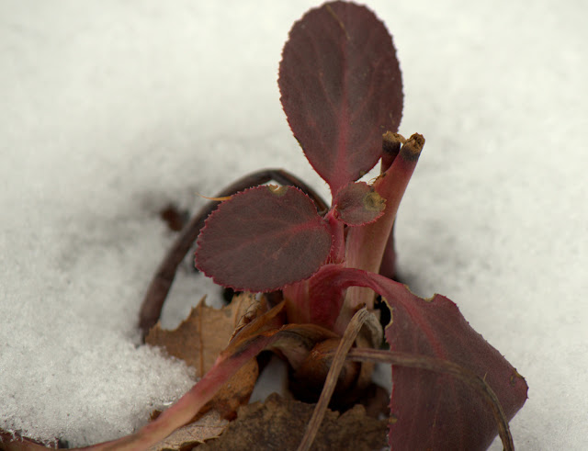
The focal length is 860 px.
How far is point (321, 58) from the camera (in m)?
0.24
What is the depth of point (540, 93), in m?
0.29
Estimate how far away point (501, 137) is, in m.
0.28
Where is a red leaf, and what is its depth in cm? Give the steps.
Location: (263, 240)
Edge pixels: (196, 254), (327, 226)
Apparent size = sqrt((327 - 196)^2 + (254 - 226)^2) = 134 px
Actual size ≈ 3.3 cm
Distance = focal length * actual size / apparent size = 860 * 3.3 / 134 = 21.2 cm
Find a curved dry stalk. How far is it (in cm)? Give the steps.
Location: (194, 231)
Edge pixels: (139, 314), (286, 171)
Apparent size = sqrt((286 - 139)^2 + (314 - 171)^2) = 205 px
Actual size ≈ 6.1 cm
Distance = focal length * actual size / apparent size = 860 * 6.1 / 205 = 25.6 cm
